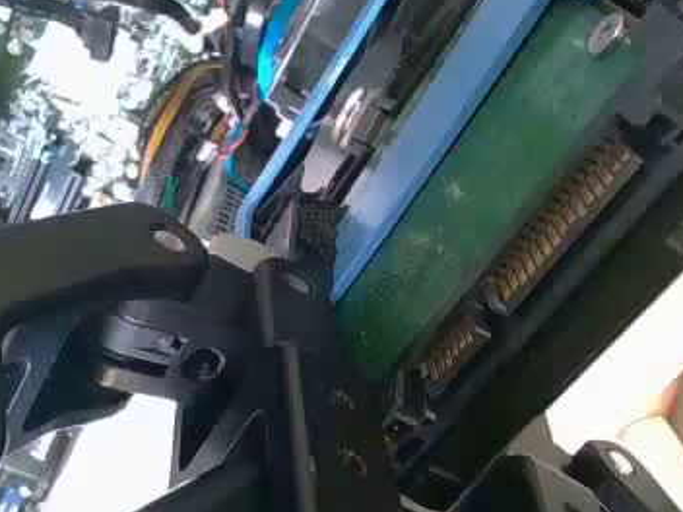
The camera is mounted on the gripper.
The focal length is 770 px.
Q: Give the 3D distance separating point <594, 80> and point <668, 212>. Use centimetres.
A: 2.1 centimeters.
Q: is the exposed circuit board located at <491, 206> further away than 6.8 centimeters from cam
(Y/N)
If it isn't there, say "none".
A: Y.
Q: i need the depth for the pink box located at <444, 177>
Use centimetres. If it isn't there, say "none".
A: none
